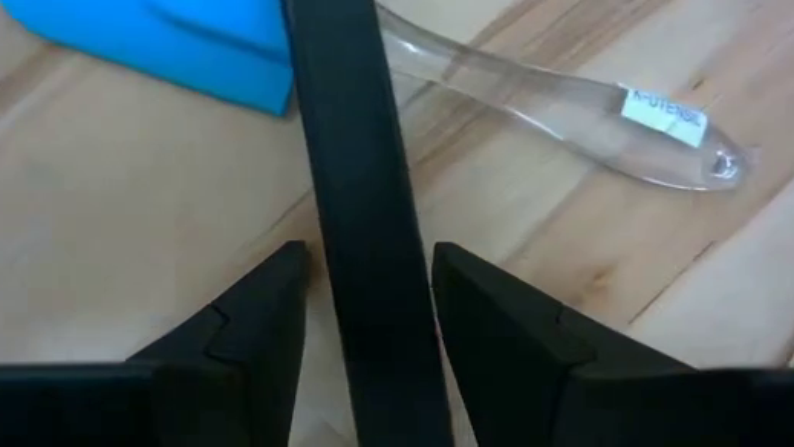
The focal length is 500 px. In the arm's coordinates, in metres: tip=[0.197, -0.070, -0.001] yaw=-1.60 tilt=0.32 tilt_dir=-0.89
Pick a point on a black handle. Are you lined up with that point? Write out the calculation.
Black handle: at (344, 140)
Going straight down, the gripper lands at: (371, 262)
Gap right in the picture ≈ -0.010 m
Gap up in the picture ≈ 0.028 m
Picture right, in the arm's axes = (cos(yaw), sin(yaw)) = (cos(-1.60), sin(-1.60)) = (-0.029, -1.000)
Picture up, in the arm's axes = (-sin(yaw), cos(yaw)) = (1.000, -0.029)
Move = gap right * picture right + gap up * picture up = -0.010 * (-0.029, -1.000) + 0.028 * (1.000, -0.029) = (0.028, 0.009) m
New position = tip + move = (0.197, -0.070) + (0.028, 0.009) = (0.225, -0.061) m
Distance to move = sqrt(0.028^2 + 0.009^2) = 0.029 m
Lined up (within 0.02 m)? 0.029 >= 0.02, so no
